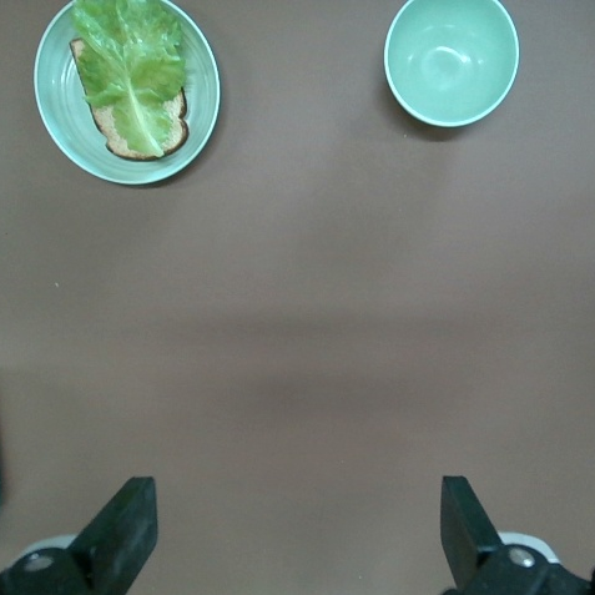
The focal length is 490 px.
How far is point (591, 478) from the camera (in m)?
0.611
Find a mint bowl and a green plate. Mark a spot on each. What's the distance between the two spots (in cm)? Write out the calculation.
Mint bowl: pixel (449, 49), depth: about 51.4 cm
Green plate: pixel (65, 111), depth: about 52.8 cm
Difference across the image: about 42.4 cm
Depth difference = 52.8 - 51.4 = 1.4 cm
Total distance = sqrt(difference across the image^2 + depth difference^2) = sqrt(42.4^2 + 1.4^2) = 42.4 cm
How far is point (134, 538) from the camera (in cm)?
13.4
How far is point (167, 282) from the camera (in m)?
0.574
